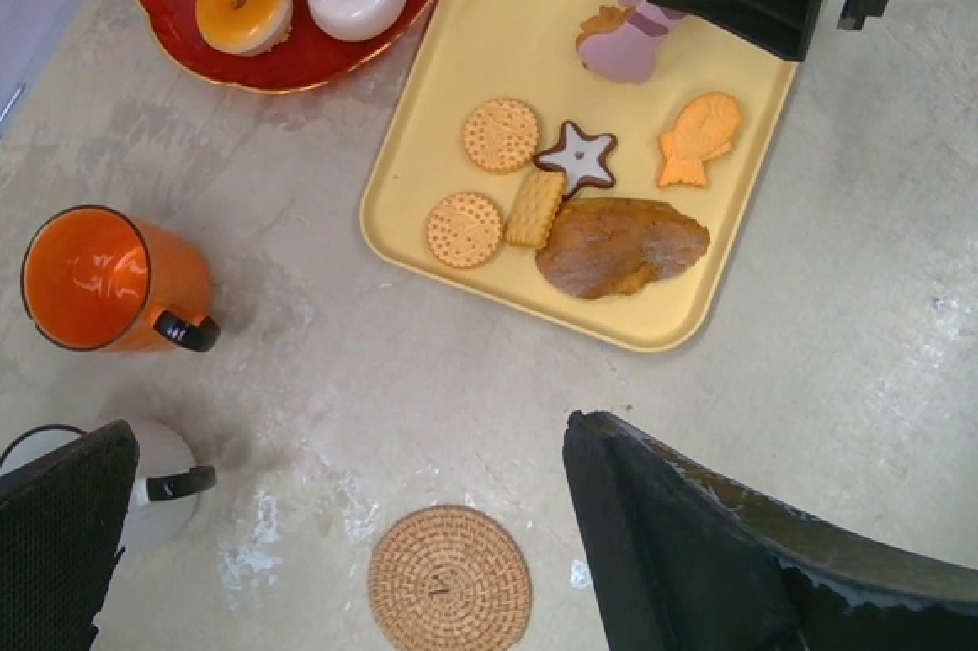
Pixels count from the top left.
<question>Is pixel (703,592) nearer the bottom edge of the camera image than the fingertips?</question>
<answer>Yes.</answer>
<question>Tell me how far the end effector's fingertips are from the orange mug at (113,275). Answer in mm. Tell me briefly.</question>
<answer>About 381 mm straight-line.</answer>
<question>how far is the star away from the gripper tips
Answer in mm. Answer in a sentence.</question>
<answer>The gap is 340 mm.</answer>
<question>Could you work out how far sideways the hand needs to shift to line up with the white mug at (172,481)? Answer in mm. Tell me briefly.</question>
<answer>Around 118 mm left.</answer>
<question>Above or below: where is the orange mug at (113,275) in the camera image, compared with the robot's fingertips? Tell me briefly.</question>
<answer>In the camera image, the orange mug at (113,275) is above the robot's fingertips.</answer>
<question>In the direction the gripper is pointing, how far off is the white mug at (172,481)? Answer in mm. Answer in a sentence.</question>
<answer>I'd say 118 mm.</answer>
